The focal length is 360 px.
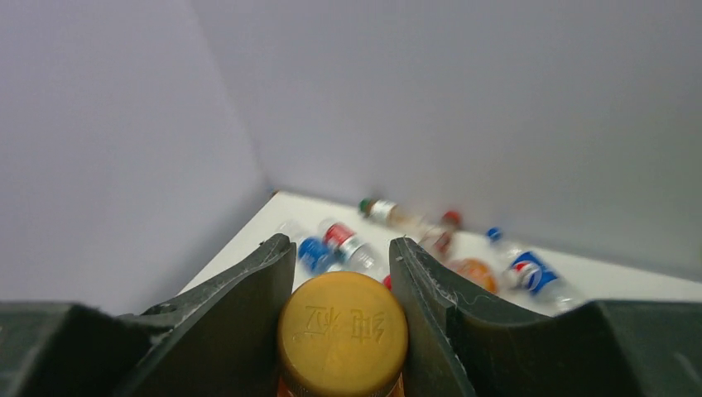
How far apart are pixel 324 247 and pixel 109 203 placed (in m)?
0.440

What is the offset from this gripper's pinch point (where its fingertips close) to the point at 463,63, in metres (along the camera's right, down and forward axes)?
(0.194, -0.241, 0.443)

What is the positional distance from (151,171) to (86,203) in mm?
138

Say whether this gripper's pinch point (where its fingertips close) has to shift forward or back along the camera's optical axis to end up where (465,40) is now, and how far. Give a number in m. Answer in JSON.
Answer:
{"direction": "forward", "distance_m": 0.418}

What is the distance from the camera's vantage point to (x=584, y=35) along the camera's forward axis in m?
0.491

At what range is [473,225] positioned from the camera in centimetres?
80.0

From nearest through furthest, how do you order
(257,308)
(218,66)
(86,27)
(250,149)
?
1. (257,308)
2. (86,27)
3. (218,66)
4. (250,149)

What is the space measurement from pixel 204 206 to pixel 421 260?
887mm

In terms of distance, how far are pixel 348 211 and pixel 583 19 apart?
0.623 metres

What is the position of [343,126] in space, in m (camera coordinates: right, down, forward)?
(-0.010, -0.159, 0.804)

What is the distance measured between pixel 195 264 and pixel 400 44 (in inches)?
28.03

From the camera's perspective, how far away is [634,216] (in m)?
0.612

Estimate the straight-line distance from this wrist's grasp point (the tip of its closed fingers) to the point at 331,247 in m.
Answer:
0.643

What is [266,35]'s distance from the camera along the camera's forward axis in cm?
74.6

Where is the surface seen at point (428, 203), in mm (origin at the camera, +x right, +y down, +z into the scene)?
(183, 14, 826)

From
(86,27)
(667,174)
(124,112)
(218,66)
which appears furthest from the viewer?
(218,66)

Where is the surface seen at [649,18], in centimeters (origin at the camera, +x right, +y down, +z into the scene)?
(37.9, -22.6, 44.7)

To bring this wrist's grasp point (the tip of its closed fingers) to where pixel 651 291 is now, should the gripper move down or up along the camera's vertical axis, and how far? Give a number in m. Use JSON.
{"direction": "down", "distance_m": 0.143}

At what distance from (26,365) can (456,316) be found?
0.060 metres

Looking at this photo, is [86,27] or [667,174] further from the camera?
[86,27]

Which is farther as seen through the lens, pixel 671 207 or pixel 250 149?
pixel 250 149

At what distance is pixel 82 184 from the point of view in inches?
25.89

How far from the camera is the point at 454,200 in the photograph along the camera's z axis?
0.785m

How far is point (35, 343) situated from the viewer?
0.031 metres

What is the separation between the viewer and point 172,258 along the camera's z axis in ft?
2.792

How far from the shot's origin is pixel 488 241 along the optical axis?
76.6 cm

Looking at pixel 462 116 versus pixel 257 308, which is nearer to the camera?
pixel 257 308
